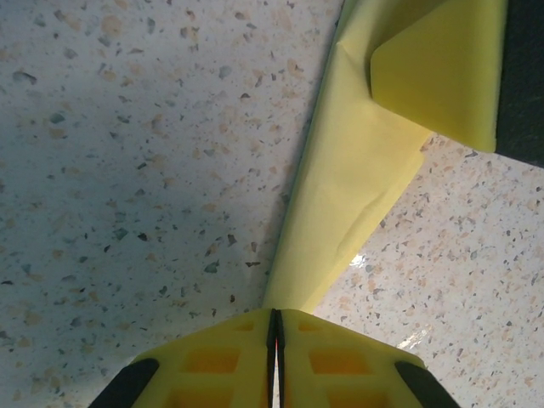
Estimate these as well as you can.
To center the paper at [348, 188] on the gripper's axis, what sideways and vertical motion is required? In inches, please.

It's 0.9 in right and 1.2 in up.

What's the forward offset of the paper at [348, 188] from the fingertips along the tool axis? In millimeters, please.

Around 26 mm to go.

